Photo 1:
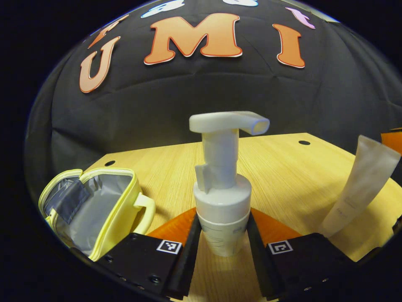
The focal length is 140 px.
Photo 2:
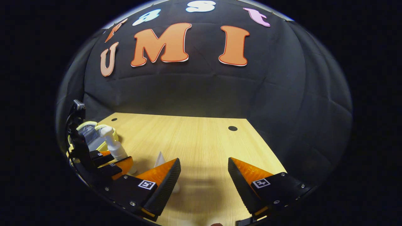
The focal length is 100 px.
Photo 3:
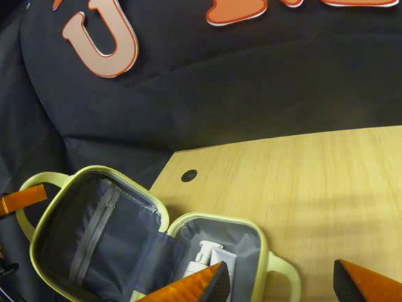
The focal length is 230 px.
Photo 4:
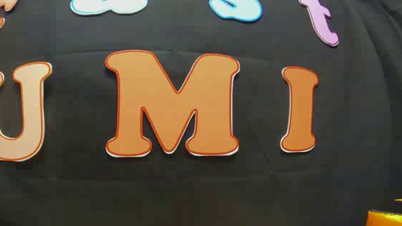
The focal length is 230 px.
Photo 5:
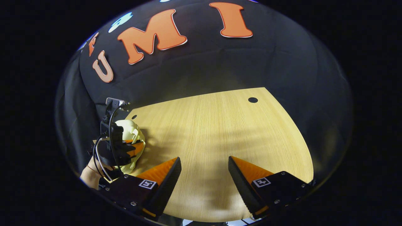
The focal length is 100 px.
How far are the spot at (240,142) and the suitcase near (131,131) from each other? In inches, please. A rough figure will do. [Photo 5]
18
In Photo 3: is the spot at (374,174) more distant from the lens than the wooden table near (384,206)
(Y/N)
Y.
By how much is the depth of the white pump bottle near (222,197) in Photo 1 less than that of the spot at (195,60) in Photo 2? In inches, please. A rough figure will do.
14
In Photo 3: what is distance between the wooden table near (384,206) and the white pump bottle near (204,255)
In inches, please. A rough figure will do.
14
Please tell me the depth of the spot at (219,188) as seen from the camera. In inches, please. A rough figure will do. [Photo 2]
8
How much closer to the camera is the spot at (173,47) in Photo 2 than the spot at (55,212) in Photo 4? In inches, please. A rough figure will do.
4
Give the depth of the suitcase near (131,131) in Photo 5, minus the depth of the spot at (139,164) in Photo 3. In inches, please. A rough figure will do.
-19
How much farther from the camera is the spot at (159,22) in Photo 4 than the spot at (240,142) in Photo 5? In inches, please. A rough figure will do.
10
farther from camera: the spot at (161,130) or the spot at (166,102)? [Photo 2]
spot at (166,102)
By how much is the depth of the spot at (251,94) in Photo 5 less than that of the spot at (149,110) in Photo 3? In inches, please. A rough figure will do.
5
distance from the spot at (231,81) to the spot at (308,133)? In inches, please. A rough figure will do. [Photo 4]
12
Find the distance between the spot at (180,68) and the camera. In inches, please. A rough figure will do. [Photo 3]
19
